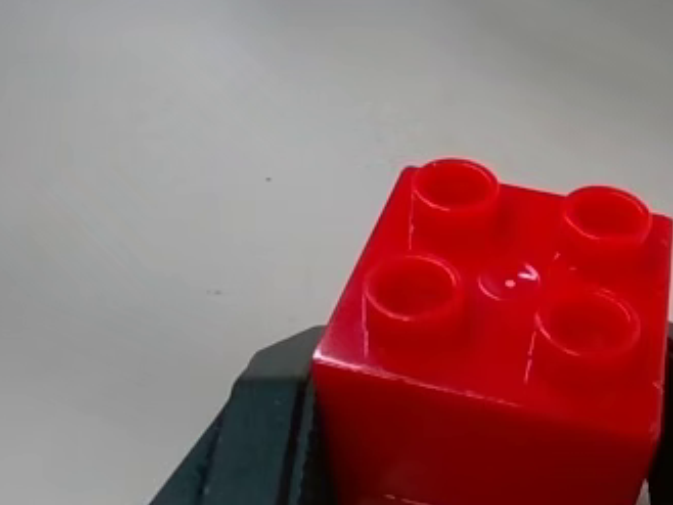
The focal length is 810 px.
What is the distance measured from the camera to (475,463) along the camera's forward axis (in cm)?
7.5

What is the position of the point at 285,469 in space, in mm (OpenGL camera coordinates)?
(-4, -18, -67)

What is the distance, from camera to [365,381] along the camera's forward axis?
0.242ft

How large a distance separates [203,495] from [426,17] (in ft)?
0.409

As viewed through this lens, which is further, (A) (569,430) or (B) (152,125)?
(B) (152,125)

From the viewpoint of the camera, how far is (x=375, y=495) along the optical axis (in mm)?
83

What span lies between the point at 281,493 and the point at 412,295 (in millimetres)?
24

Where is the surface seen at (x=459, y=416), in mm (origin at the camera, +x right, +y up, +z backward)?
(11, -15, -72)

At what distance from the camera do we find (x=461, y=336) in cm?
7.5

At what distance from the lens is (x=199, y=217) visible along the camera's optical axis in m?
0.132

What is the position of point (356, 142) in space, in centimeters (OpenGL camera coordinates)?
(0.4, 2.0, -14.4)

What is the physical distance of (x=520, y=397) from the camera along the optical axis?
7.0cm

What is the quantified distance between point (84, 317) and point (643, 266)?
0.079 metres

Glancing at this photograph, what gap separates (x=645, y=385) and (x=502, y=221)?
25 mm

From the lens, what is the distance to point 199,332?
118 mm

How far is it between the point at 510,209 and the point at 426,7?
9.1 cm

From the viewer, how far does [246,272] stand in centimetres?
12.5

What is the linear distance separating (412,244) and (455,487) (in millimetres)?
26

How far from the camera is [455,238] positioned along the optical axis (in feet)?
0.278

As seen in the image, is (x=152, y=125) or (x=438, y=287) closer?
(x=438, y=287)
